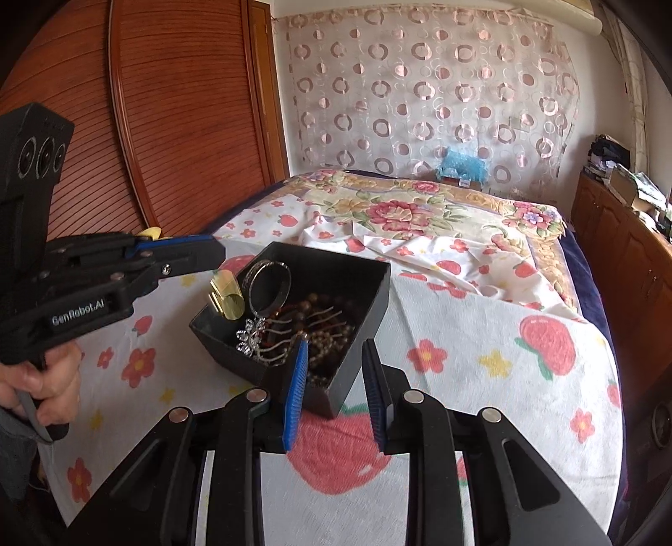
**Please identify which of the silver hair comb at (249, 337) and pixel (256, 431) is nearest the camera.**
Pixel (256, 431).

**Range to pixel (278, 110)?**
185.6 cm.

**how far past pixel (145, 208) is pixel (372, 74), depth-wise**
72.9 cm.

**How far is pixel (412, 242) from me, looking through this camera?**
80.0 cm.

**Please tell me the depth of pixel (295, 86) as seen from the camera.**
169.2 cm.

**Looking at this photo, what's the depth of pixel (197, 347)?**
23.6 cm.

